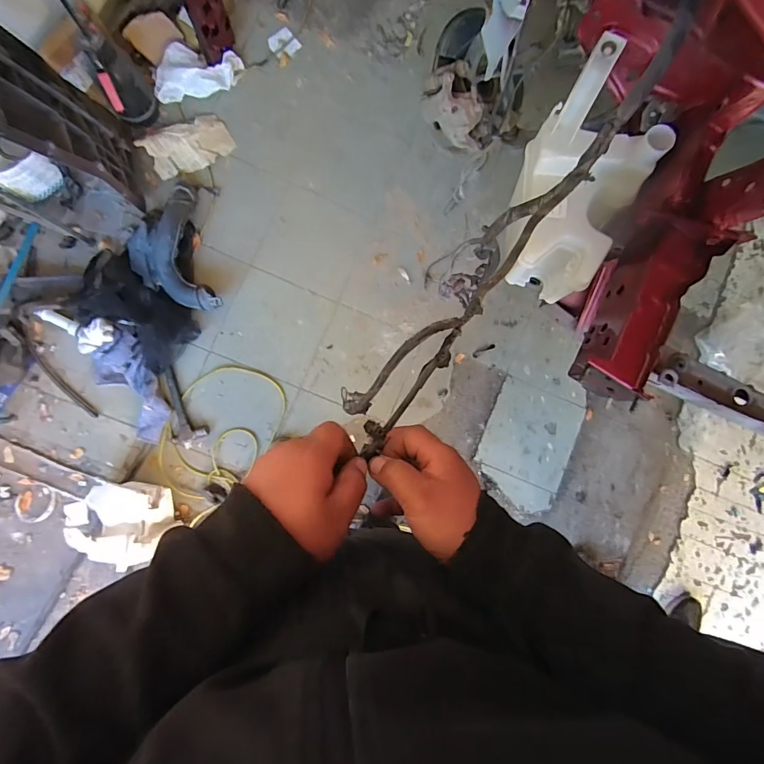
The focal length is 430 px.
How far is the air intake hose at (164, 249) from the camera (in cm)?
131.3
